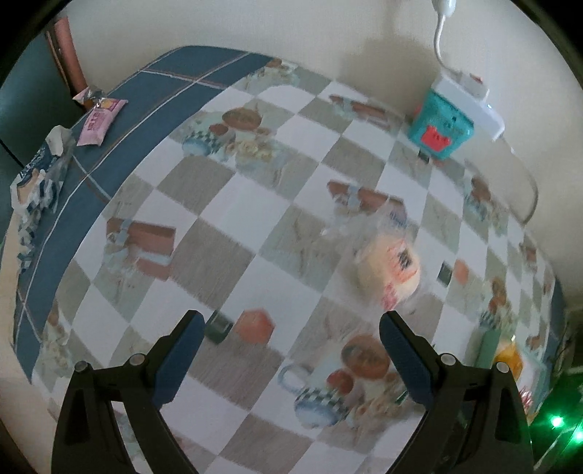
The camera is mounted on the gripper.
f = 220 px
sensor-to-surface at (270, 123) distance = 24.4 cm
sensor-to-surface at (144, 184) distance = 20.0 cm
the surface at (417, 229) z distance from camera = 22.3 cm
range to the surface at (457, 282) = 21.1 cm
proximity winner the surface at (319, 124) vs the surface at (157, 393) = the surface at (157, 393)
the surface at (398, 233) z-depth = 16.9 cm
